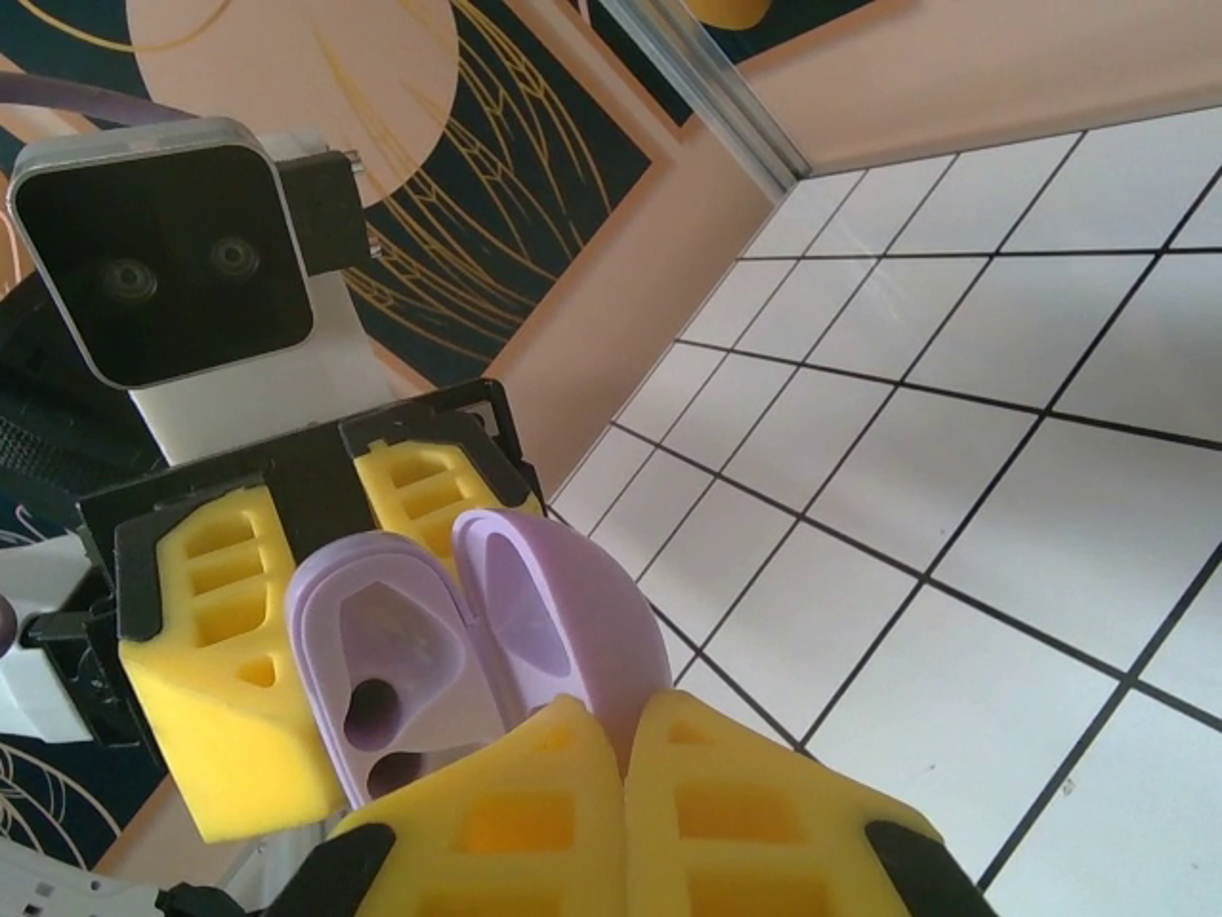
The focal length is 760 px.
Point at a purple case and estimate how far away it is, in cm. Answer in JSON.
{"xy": [422, 669], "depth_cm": 9.8}
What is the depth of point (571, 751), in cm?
7.6
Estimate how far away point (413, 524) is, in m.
0.129
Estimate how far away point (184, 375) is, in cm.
14.9
